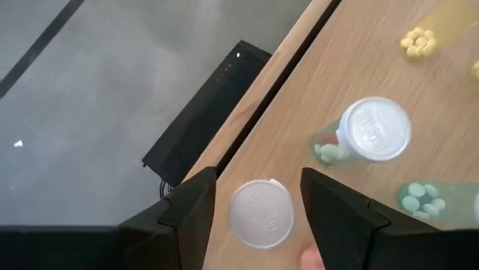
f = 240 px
Query: If the white cap seen at column 373, row 133 were dragged vertically to the bottom of the photo, would the bottom-right quarter contain it?
[a] yes
[b] no
Result: a
Query: Dragging the bottle seen at column 443, row 202 to the right in the image: toward the centre or away from the centre?
[a] toward the centre
[b] away from the centre
Result: b
Query: If the camera rolled a half turn around its lens axis, which side of the image would the bottle seen at column 443, row 202 be on, left or right?
[a] right
[b] left
Result: b
Query: Would the white cap seen at column 373, row 133 sit on the left once the photo is rotated through 180 degrees?
[a] no
[b] yes
Result: b
